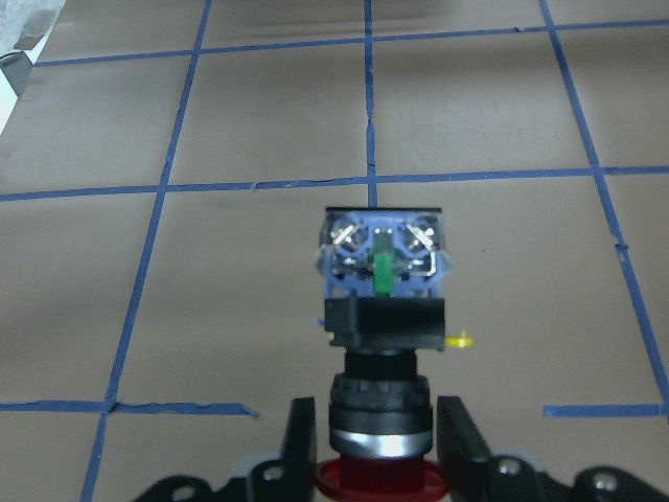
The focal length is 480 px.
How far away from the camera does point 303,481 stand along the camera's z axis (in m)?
0.111

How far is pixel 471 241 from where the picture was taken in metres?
0.488

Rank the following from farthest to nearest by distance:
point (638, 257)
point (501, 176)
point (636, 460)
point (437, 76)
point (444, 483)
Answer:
point (437, 76) → point (501, 176) → point (638, 257) → point (636, 460) → point (444, 483)

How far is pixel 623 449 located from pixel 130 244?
0.498 m

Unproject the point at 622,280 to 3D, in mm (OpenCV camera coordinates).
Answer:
(267, 26, 453)

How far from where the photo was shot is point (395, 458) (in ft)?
0.393

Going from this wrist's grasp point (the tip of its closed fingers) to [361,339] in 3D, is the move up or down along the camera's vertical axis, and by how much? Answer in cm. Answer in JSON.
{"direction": "up", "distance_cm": 3.4}

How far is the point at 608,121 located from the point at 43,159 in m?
0.673

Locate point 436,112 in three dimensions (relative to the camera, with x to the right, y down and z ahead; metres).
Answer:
(0.118, -0.168, 0.580)

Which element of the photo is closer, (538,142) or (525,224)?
(525,224)

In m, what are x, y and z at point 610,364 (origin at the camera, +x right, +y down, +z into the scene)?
(0.235, 0.096, 0.416)

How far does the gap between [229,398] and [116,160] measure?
333mm

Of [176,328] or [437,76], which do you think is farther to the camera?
[437,76]

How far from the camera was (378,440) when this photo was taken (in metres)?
0.124

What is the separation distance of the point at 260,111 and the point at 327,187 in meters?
0.151

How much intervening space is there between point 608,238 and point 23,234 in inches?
24.43

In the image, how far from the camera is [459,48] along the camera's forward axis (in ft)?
2.076

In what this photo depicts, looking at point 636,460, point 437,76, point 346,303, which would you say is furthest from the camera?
point 437,76

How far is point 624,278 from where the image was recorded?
0.455 m

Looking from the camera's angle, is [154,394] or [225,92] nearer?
[154,394]

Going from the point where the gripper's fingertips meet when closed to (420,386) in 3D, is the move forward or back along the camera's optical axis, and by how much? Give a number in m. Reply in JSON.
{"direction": "back", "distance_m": 0.028}

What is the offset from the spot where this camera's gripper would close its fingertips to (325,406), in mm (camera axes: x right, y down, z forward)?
(-23, 75, 258)

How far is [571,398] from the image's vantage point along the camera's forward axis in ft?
1.328

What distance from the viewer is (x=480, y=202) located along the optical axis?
1.674 feet

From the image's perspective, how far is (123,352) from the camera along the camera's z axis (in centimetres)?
45.9

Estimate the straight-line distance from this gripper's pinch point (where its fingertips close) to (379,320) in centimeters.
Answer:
4.8

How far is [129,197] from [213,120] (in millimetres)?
140
